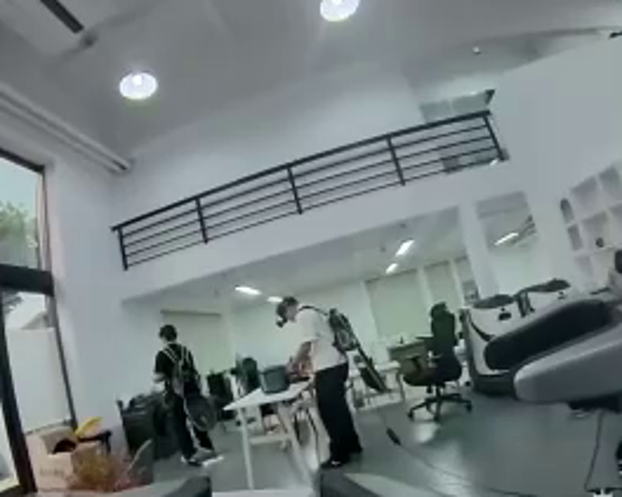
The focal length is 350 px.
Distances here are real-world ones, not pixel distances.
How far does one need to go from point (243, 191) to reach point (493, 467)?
4674 millimetres

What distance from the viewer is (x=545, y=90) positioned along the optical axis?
12.252 feet

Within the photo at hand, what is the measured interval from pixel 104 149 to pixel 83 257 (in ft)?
6.02

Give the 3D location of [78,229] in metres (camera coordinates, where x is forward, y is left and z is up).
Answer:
(4.700, 3.442, 0.378)

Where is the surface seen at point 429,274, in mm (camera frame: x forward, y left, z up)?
(7336, -2479, -501)

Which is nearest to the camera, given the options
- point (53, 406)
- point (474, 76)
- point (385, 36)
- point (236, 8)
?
point (53, 406)

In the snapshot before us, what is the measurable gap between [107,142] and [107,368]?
12.461 ft

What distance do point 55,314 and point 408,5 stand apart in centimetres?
662.1

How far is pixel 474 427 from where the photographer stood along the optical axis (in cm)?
296.0

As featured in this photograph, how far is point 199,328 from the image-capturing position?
640.0 centimetres

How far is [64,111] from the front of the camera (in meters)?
4.56

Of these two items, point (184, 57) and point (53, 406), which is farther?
point (184, 57)

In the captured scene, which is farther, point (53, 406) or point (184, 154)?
point (184, 154)

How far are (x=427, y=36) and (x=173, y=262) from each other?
17.622ft

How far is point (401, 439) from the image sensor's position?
3146mm

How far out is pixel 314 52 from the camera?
17.426 ft

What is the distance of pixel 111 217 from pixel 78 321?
2.12 m

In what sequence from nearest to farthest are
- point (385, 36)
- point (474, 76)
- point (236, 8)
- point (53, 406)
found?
point (53, 406) → point (236, 8) → point (385, 36) → point (474, 76)

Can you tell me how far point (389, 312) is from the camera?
7121mm

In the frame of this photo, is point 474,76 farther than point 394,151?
Yes

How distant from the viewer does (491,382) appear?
12.214 feet

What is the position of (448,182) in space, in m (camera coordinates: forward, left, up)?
(5.042, -1.960, 0.963)

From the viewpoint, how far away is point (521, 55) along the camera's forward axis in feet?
19.85
